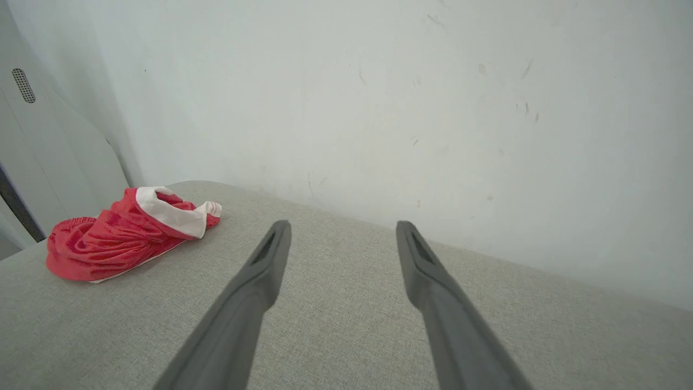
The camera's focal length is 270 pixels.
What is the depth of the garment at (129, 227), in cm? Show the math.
Actual span ≈ 8.5 cm
Opposite edges: (118, 201), (145, 262)
Span in pixels = sqrt((145 - 118)^2 + (262 - 201)^2) = 67 px
Depth = focal length * actual span / span in pixels = 270 * 8.5 / 67 = 34.3 cm
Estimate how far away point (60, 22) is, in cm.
80.1
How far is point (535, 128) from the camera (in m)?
0.413
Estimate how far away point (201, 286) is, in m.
0.305
